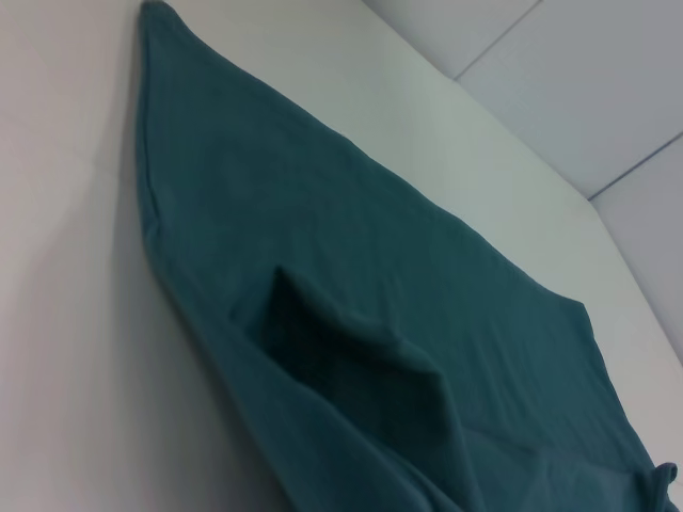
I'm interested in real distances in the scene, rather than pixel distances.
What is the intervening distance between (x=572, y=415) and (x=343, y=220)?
0.250 meters

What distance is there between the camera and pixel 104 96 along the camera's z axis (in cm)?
33.6

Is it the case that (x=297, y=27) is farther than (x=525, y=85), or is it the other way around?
(x=525, y=85)

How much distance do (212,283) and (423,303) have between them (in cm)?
19.0

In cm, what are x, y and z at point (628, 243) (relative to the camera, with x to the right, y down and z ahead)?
(46.3, -2.6, 103.5)

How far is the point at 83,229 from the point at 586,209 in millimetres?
928

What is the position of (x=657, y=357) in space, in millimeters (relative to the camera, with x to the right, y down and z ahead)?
(410, 124, 832)

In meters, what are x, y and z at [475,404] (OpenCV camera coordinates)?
(0.091, 0.094, 0.423)

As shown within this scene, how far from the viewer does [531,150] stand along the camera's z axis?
3.293 feet

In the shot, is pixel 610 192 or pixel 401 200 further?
pixel 610 192

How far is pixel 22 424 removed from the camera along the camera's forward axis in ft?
0.682

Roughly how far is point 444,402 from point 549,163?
2.455 feet

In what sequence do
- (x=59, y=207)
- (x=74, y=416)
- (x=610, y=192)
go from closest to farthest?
(x=74, y=416) → (x=59, y=207) → (x=610, y=192)

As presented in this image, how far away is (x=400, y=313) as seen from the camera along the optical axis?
424 mm

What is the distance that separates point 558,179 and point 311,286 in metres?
0.771

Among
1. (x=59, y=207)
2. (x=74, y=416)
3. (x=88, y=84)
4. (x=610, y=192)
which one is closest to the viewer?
(x=74, y=416)

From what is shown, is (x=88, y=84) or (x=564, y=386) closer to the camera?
(x=88, y=84)

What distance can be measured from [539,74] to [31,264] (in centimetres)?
82.1

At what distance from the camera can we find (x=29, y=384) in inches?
8.55

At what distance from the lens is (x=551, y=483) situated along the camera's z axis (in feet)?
1.416

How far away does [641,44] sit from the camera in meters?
0.895

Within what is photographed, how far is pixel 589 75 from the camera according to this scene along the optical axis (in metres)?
0.924

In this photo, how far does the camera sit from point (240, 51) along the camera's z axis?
18.98 inches
